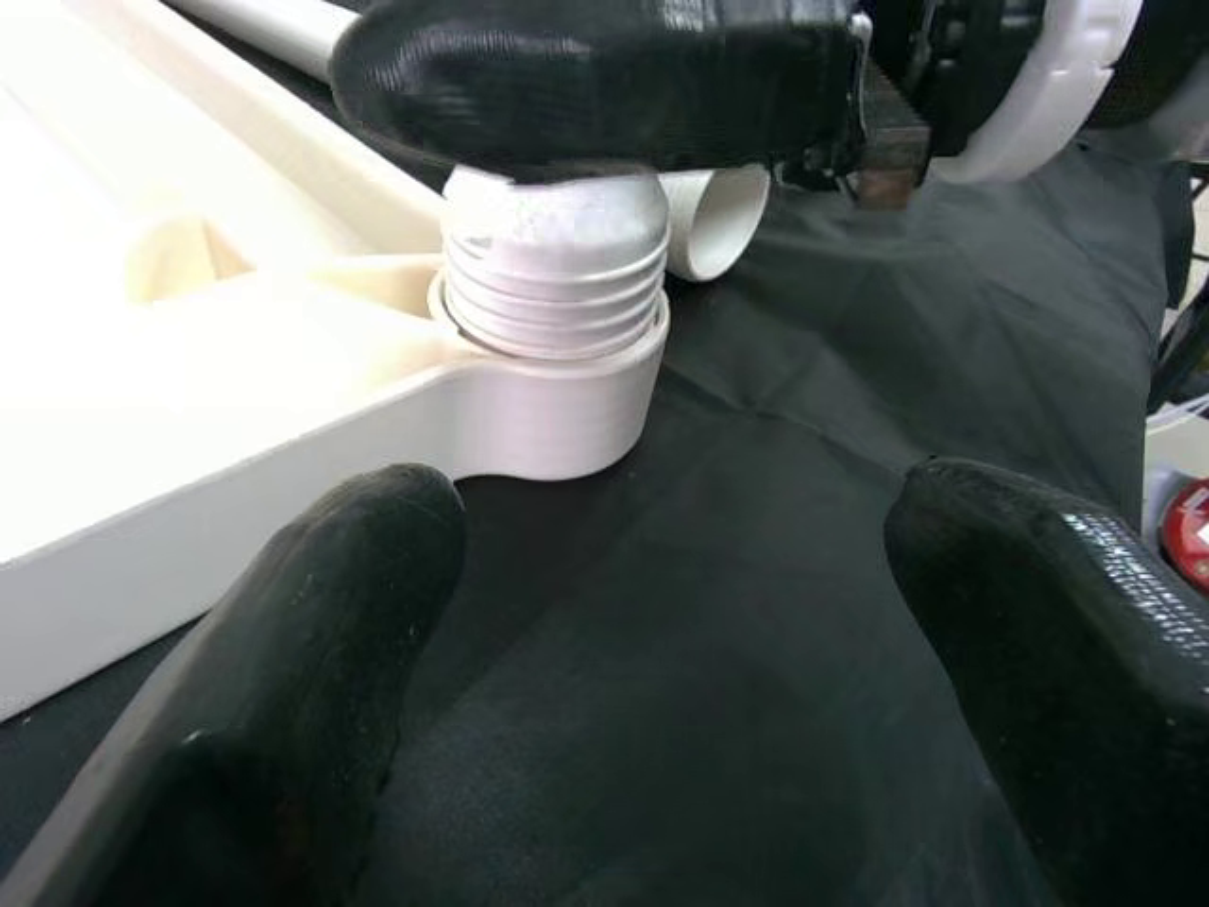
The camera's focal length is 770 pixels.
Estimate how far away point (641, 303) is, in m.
0.153
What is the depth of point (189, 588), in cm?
13.2
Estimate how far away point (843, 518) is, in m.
0.205
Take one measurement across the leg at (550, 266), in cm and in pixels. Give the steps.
Real size ≈ 4.3 cm
Edge pixels: (442, 262), (663, 271)
Size in pixels = √((663 - 442)² + (271 - 262)²) = 221 px
